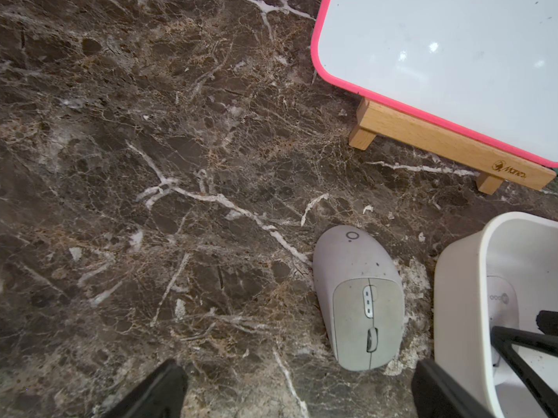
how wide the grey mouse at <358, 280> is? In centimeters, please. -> Around 6.4 centimeters across.
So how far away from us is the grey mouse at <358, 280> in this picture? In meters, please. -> 0.194 meters.
